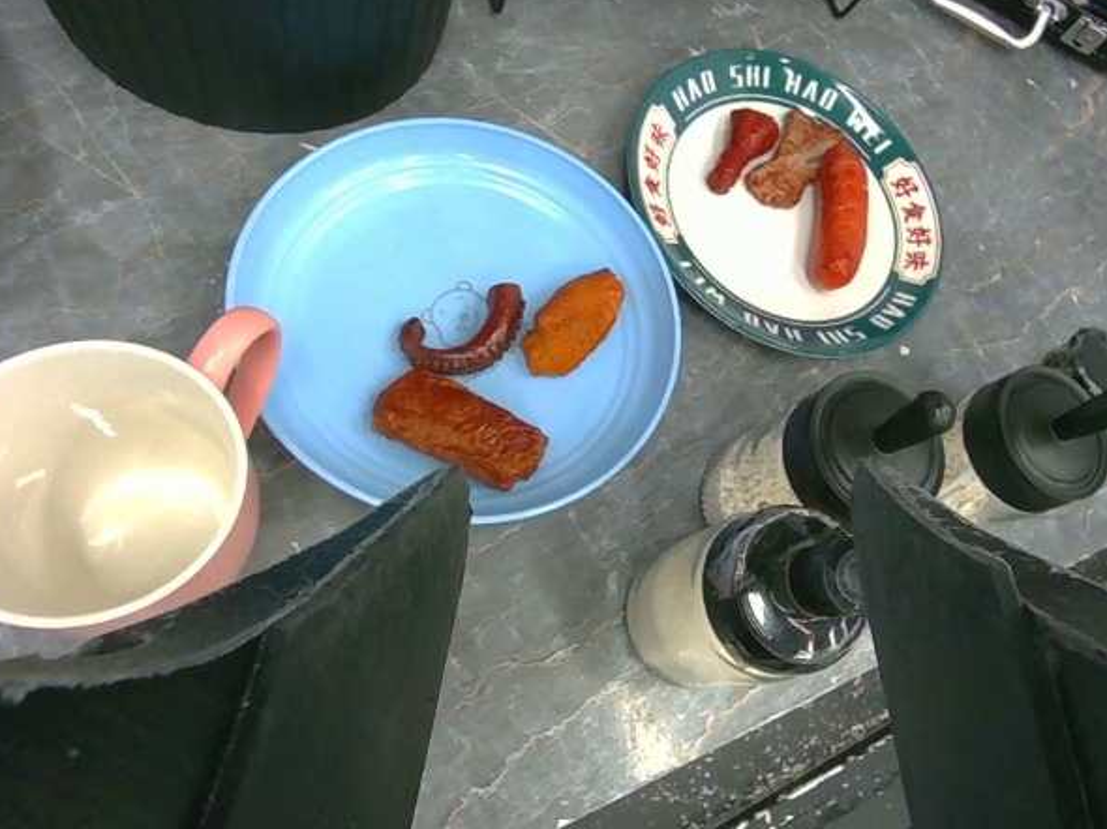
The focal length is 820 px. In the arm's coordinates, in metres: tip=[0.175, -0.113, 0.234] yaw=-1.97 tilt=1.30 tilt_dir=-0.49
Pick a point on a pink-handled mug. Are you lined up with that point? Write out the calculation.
Pink-handled mug: pixel (75, 486)
Spot straight below the gripper: (489, 620)
Offset right in the picture: about -0.152 m
Offset up in the picture: about 0.036 m
Picture right, in the arm's axes = (cos(yaw), sin(yaw)) = (cos(-1.97), sin(-1.97)) = (-0.389, -0.921)
Picture up, in the arm's axes = (-sin(yaw), cos(yaw)) = (0.921, -0.389)
Move = offset right * picture right + offset up * picture up = -0.152 * (-0.389, -0.921) + 0.036 * (0.921, -0.389) = (0.092, 0.126) m
Goal = tip + move = (0.175, -0.113) + (0.092, 0.126) = (0.267, 0.013) m
Length of the move = sqrt(0.092^2 + 0.126^2) = 0.156 m
Lined up (within 0.02 m)? 0.156 >= 0.02, so no
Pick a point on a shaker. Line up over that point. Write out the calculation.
Shaker: pixel (788, 464)
Spot straight below the gripper: (489, 620)
Offset right in the picture: about 0.099 m
Offset up in the picture: about 0.054 m
Picture right, in the arm's axes = (cos(yaw), sin(yaw)) = (cos(-1.97), sin(-1.97)) = (-0.389, -0.921)
Picture up, in the arm's axes = (-sin(yaw), cos(yaw)) = (0.921, -0.389)
Move = offset right * picture right + offset up * picture up = 0.099 * (-0.389, -0.921) + 0.054 * (0.921, -0.389) = (0.011, -0.112) m
Goal = tip + move = (0.175, -0.113) + (0.011, -0.112) = (0.186, -0.225) m
Length of the move = sqrt(0.011^2 + (-0.112)^2) = 0.113 m
Lined up before the move (within 0.02 m)? 0.113 >= 0.02, so no
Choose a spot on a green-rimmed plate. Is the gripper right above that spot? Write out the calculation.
Green-rimmed plate: pixel (738, 242)
Spot straight below the gripper: (489, 620)
Offset right in the picture: about 0.119 m
Offset up in the picture: about 0.210 m
Picture right, in the arm's axes = (cos(yaw), sin(yaw)) = (cos(-1.97), sin(-1.97)) = (-0.389, -0.921)
Picture up, in the arm's axes = (-sin(yaw), cos(yaw)) = (0.921, -0.389)
Move = offset right * picture right + offset up * picture up = 0.119 * (-0.389, -0.921) + 0.210 * (0.921, -0.389) = (0.147, -0.191) m
Goal = tip + move = (0.175, -0.113) + (0.147, -0.191) = (0.322, -0.304) m
Length of the move = sqrt(0.147^2 + (-0.191)^2) = 0.241 m
Lined up (within 0.02 m)? 0.241 >= 0.02, so no
